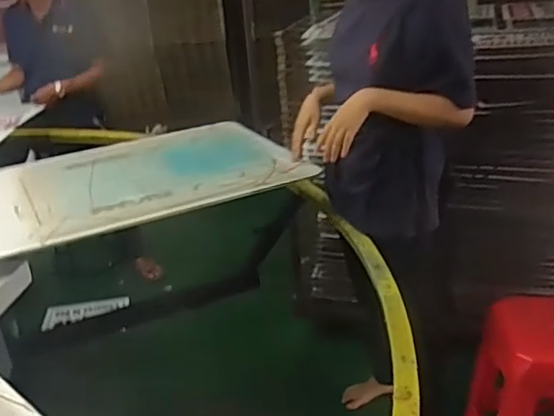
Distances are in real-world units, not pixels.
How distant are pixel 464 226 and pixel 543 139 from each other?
364mm

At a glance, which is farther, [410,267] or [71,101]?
[71,101]

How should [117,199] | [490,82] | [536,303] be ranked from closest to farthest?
[117,199]
[536,303]
[490,82]

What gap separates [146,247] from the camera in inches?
113.97

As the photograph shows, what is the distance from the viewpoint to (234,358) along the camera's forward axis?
2737mm

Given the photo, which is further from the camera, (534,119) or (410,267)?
(534,119)

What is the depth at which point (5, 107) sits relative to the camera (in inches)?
96.29

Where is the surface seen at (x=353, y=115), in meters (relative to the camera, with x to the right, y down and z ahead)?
(0.161, -0.196, 1.305)

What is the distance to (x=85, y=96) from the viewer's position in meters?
2.53

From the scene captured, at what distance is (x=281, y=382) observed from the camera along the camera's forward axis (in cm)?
276.2

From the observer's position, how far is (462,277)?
208.1cm

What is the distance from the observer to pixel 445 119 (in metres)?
1.31

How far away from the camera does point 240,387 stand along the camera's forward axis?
2736 mm

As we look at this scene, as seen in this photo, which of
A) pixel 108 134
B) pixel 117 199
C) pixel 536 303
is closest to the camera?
pixel 117 199

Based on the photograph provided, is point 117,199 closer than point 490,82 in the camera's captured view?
Yes

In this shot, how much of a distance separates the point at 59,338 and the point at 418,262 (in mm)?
1760

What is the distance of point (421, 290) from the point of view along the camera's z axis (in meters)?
1.54

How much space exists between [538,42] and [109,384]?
6.838ft

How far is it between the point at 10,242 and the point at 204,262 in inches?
64.69

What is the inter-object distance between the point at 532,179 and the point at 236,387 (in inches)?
61.89

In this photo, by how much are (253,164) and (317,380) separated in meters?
1.51

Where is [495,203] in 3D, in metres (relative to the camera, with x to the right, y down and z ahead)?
(0.690, -0.012, 1.951)

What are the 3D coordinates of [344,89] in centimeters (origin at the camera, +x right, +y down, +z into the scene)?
(16.5, -29.0, 151.6)
